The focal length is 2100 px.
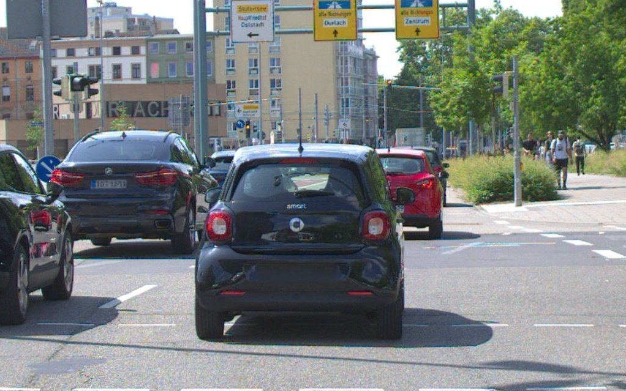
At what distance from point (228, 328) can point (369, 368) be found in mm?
1763

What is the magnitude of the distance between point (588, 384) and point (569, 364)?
1.29m

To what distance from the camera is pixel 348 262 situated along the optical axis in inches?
626

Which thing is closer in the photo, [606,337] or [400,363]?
[400,363]

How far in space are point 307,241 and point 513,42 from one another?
47.1m

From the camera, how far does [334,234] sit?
15891 mm

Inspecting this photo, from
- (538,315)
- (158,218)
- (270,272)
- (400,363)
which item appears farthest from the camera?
(158,218)

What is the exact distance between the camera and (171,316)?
61.1 ft

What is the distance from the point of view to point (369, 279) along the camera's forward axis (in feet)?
52.0

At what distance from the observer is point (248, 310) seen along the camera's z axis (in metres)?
15.9

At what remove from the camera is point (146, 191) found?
27.4 m

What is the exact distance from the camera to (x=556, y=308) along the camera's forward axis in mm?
19498

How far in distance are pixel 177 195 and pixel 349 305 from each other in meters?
12.1

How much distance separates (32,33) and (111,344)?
2999 cm

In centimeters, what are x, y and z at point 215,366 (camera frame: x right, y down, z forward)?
(-69, 120, 1479)

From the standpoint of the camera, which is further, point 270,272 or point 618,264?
point 618,264

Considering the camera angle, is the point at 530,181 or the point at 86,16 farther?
the point at 530,181

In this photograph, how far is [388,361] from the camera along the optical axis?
49.2ft

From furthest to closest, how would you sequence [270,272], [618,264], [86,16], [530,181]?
[530,181], [86,16], [618,264], [270,272]

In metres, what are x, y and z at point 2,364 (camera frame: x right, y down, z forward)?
(-2.17, 1.18, 14.65)

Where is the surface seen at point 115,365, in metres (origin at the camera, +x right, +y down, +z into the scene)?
(-1.38, 1.18, 14.64)

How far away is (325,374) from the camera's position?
14192 millimetres

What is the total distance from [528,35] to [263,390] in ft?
163
